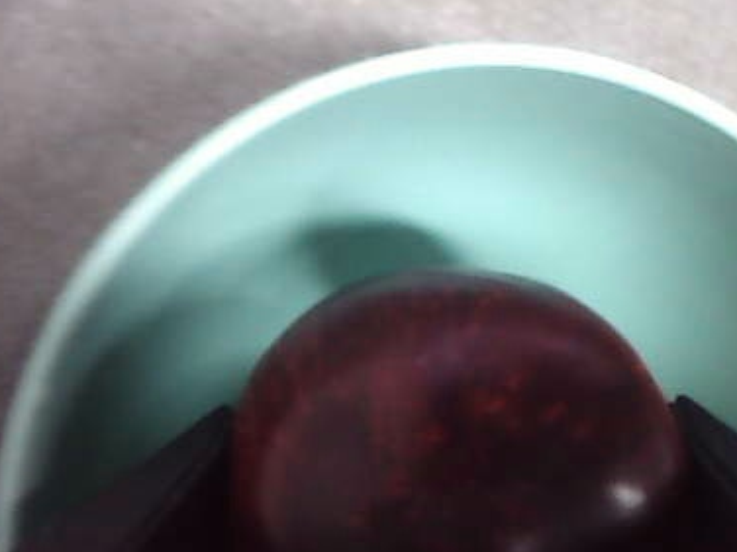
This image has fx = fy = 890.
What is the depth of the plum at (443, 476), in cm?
10.6
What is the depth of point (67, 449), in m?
0.113
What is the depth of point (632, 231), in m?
0.154
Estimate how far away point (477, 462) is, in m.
0.100
